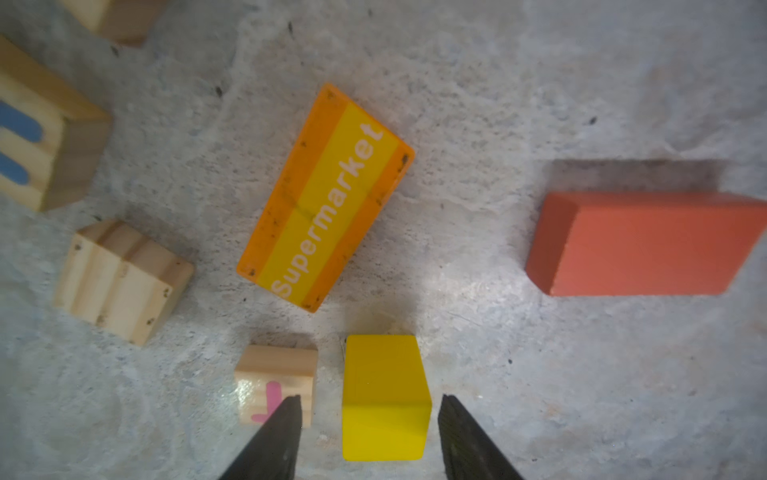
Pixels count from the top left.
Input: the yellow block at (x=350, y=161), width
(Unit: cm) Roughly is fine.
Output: Close to 3 cm.
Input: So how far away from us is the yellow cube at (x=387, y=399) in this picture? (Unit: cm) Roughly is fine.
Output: Approximately 9 cm.
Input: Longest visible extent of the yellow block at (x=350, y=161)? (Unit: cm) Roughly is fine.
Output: It comes to about 6 cm.
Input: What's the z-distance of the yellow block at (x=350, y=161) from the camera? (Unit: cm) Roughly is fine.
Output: It's about 7 cm away.
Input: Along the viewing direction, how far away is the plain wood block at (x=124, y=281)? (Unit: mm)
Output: The camera is 85 mm from the plain wood block at (x=124, y=281).
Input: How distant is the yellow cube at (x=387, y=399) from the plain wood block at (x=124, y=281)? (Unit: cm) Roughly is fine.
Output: The distance is about 9 cm.
